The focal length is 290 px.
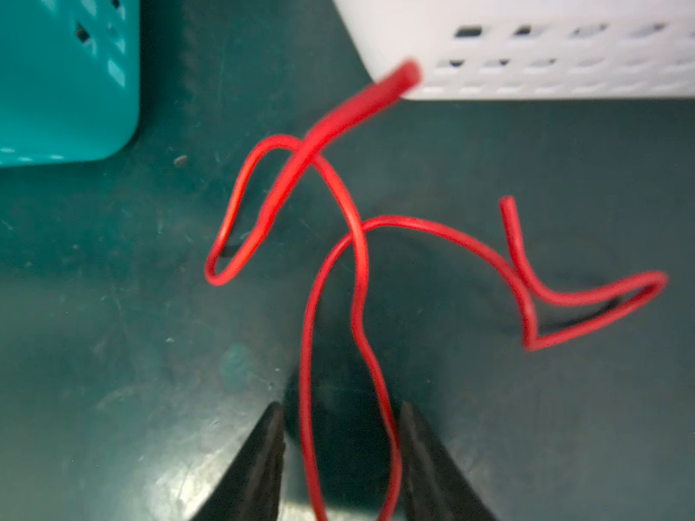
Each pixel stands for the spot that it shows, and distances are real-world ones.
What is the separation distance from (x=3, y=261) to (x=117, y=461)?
0.269 ft

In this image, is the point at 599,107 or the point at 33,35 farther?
the point at 599,107

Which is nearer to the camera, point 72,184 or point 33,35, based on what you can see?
point 33,35

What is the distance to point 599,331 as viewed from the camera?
0.323 ft

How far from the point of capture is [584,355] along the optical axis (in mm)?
98

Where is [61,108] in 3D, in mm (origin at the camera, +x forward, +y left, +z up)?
(72, 73, 36)

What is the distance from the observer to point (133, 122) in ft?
0.319

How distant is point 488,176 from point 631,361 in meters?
0.073

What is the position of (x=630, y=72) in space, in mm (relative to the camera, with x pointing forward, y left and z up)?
(79, -76, 47)

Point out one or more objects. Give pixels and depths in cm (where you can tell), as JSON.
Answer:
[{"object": "white basket", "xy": [586, 44], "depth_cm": 6.9}, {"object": "teal basket", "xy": [23, 90], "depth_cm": 6.1}, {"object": "counter", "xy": [44, 316], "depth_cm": 10.6}, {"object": "loose red cable", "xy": [362, 262]}]

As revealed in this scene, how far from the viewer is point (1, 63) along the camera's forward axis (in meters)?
0.056

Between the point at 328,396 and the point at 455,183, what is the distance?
8.1 centimetres

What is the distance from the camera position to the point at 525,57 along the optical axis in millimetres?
73

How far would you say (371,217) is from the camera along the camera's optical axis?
0.102 m

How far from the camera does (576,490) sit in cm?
9.7

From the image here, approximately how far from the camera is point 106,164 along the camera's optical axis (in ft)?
0.352

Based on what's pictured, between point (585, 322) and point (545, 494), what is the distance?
0.175 feet
